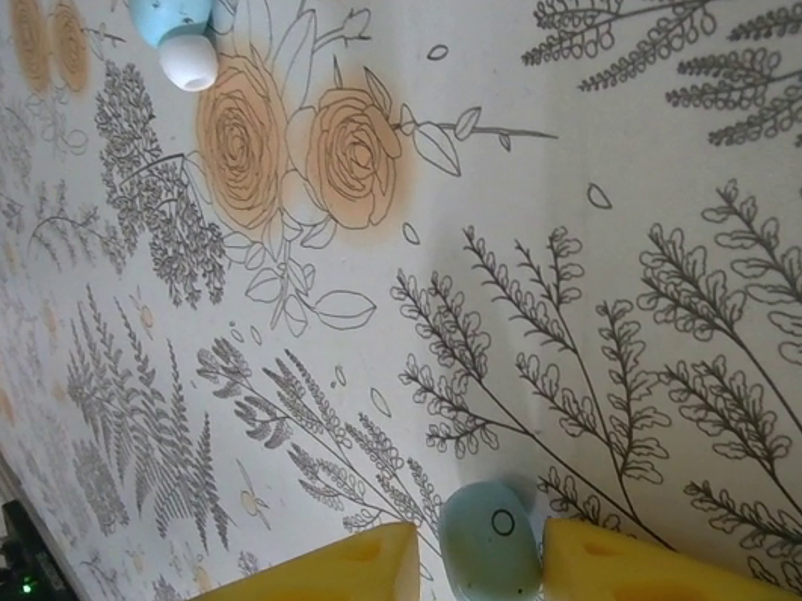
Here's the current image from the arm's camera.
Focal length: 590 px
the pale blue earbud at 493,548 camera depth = 9.3 centimetres.
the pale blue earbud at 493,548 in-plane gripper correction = Right: 0.2 centimetres and up: 0.1 centimetres.
